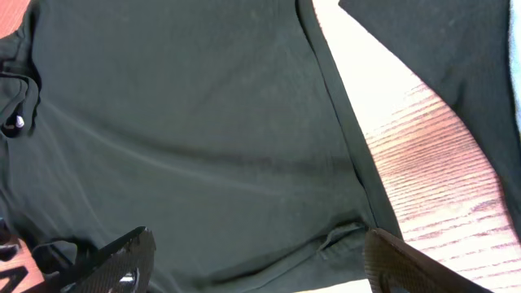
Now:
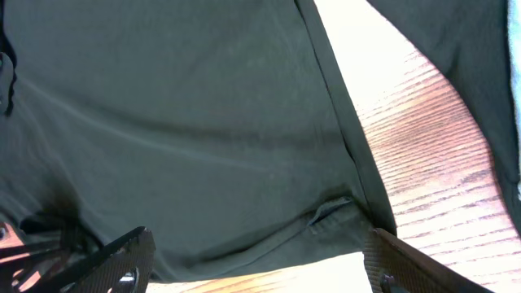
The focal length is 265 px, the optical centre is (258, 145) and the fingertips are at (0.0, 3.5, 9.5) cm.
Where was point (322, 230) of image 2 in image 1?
[333, 255]
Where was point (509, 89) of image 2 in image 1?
[514, 122]
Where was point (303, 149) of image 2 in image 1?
[313, 175]
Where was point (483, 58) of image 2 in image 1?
[487, 93]
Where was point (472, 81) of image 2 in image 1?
[478, 114]
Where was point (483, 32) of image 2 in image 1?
[487, 70]
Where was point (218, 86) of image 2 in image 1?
[232, 113]
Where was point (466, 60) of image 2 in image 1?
[472, 95]
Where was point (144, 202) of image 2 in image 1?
[157, 222]
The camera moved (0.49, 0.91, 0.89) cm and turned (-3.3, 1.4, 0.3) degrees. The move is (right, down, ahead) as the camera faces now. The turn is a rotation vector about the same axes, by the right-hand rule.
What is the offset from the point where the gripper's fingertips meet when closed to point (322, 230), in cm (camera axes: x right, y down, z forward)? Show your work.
Same point in image 1: (333, 255)
Lens distortion: small
Corrected for the turn = (333, 255) rotated by (3.3, -1.4, -0.3) degrees = (325, 236)
Disparity in y = 236 - 230 = 6 px, too small to triangulate
Depth: about 22.9 cm
Right of the camera = (x - centre x) * depth / focal length = (322 - 258) * 22.9 / 265 = 5.5 cm
Down from the camera = (y - centre y) * depth / focal length = (230 - 145) * 22.9 / 265 = 7.3 cm
From the fingertips = (right, down, depth) - fingertips = (5.5, 7.3, 22.9) - (0.0, 3.5, 9.5) = (5.5, 3.8, 13.4) cm
Between the fingers? no
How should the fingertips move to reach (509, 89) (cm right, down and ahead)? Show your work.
Same point in image 1: (514, 122)
Lens distortion: small
Corrected for the turn = (514, 122) rotated by (3.3, -1.4, -0.3) degrees = (503, 106)
Disparity in y = 106 - 89 = 17 px
Pixels from centre = 106 - 145 = -39 px
Depth = (focal length * move down - pixels from centre * move ahead) / disparity = (265 * 0.91 - (-39) * 0.89) / 17 = (241.15 - (-34.71)) / 17 = 275.86 / 17 = 16.2 cm
Right of the camera: about 15.5 cm
Down from the camera: about -3.4 cm
From the fingertips = (right, down, depth) - fingertips = (15.5, -3.4, 16.2) - (0.0, 3.5, 9.5) = (15.5, -6.9, 6.7) cm
Between the fingers? no
